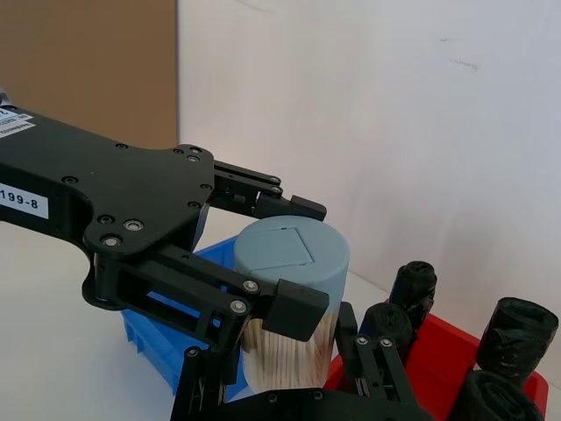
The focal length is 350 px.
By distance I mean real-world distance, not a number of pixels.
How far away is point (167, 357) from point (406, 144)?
40.2cm

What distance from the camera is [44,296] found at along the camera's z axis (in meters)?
0.466

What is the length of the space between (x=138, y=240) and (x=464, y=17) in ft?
1.494

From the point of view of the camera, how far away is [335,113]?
547 millimetres

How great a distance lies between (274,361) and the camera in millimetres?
125

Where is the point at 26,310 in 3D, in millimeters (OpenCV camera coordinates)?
(-327, 129, 444)

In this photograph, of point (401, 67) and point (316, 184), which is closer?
point (401, 67)

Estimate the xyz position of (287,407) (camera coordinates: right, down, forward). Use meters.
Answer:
(0.002, 0.053, 0.093)

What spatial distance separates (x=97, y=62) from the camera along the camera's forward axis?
645mm

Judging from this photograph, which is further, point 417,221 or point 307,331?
point 417,221

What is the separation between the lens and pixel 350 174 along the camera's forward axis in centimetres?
56.0

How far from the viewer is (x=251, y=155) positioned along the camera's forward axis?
0.698 meters

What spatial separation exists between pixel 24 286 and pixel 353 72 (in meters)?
0.562

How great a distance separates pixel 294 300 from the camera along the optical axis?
0.364 ft

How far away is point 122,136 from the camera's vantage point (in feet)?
2.421

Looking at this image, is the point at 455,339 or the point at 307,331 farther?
the point at 455,339

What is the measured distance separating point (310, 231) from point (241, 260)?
30 millimetres

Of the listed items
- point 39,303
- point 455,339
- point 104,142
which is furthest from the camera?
point 39,303

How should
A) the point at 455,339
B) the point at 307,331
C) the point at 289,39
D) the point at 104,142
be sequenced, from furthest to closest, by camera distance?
1. the point at 289,39
2. the point at 455,339
3. the point at 104,142
4. the point at 307,331

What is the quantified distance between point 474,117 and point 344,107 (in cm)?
18.4

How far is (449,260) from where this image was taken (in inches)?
19.29

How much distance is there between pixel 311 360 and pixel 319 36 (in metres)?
0.518

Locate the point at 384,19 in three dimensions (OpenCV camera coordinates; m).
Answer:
(0.141, -0.257, 0.460)
